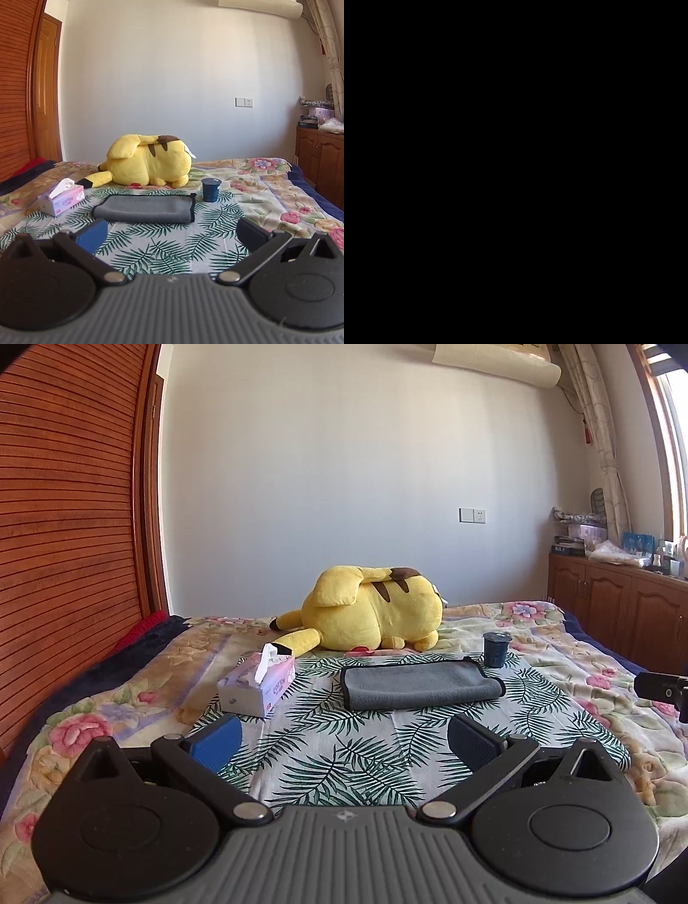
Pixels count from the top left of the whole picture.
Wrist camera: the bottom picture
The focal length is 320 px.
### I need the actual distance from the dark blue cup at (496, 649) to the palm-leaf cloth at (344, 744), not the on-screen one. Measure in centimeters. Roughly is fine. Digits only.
41

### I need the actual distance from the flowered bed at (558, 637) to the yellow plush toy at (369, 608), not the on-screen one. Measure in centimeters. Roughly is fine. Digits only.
64

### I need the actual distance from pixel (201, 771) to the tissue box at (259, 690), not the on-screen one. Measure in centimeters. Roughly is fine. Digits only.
43

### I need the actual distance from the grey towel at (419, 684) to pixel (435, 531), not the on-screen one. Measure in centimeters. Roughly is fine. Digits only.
141

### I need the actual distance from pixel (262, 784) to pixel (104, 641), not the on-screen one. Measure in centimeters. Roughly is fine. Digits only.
65

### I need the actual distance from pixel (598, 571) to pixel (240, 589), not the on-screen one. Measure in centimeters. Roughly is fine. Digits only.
206

